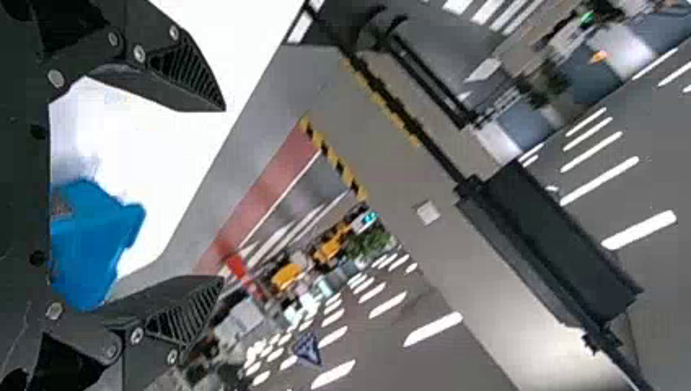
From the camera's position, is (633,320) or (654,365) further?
(633,320)

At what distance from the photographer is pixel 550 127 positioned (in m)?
10.977

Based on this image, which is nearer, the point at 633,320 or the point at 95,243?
the point at 95,243

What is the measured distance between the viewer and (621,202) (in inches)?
165.86

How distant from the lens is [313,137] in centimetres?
271.5

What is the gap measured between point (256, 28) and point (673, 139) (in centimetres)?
642.0

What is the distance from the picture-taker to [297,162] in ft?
12.069

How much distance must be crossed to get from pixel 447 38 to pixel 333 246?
6271mm

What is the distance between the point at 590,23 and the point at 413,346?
762.9cm

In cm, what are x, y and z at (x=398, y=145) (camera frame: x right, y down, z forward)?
(35.2, -32.5, 236.5)

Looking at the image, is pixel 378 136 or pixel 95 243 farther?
pixel 378 136

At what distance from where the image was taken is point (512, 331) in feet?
7.689

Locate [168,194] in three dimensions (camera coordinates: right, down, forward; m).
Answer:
(-0.310, 0.001, 0.613)

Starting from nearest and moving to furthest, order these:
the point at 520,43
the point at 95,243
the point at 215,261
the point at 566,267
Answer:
1. the point at 95,243
2. the point at 566,267
3. the point at 215,261
4. the point at 520,43

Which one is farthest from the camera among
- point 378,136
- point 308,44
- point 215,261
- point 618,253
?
point 215,261

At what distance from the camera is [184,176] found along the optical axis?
23.65 inches

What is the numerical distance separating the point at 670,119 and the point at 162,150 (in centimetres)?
755.3

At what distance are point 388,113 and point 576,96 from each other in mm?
10765

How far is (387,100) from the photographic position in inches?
59.91

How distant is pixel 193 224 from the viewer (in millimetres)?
3204

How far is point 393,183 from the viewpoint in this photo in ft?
8.109

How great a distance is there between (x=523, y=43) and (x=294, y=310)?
24.226ft

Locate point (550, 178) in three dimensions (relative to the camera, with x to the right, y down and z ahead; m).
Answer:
(4.185, -0.325, 7.189)
